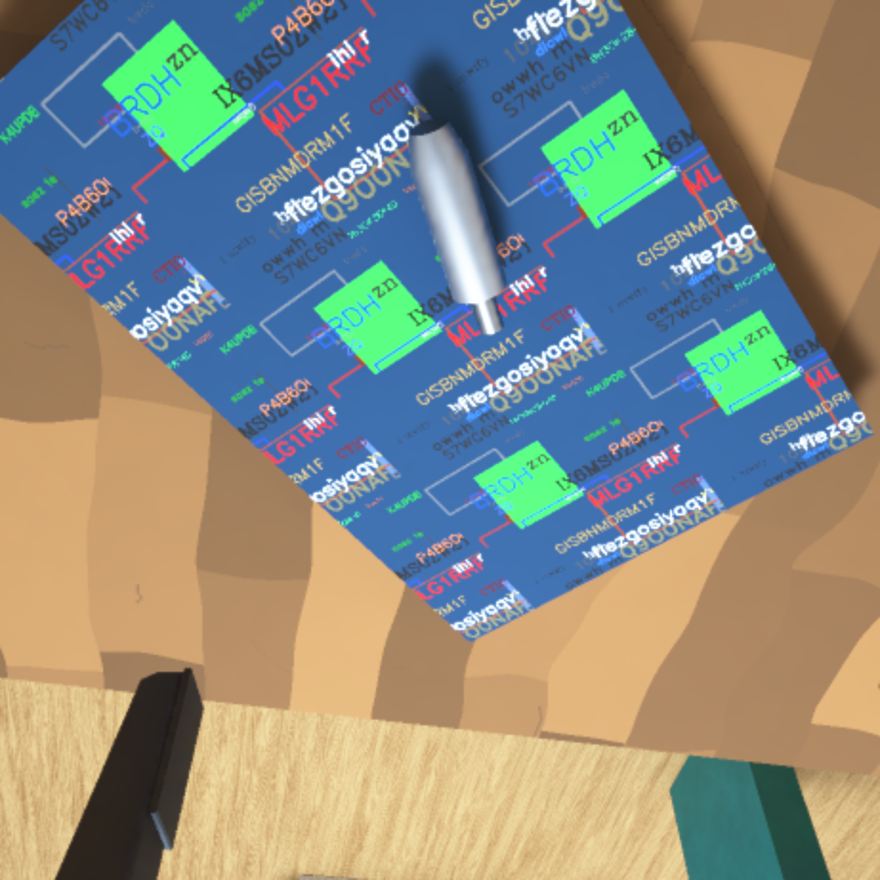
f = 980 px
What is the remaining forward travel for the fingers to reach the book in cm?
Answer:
about 11.0 cm
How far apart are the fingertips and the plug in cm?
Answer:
about 10.1 cm
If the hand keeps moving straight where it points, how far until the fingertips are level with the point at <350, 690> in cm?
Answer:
about 11.6 cm
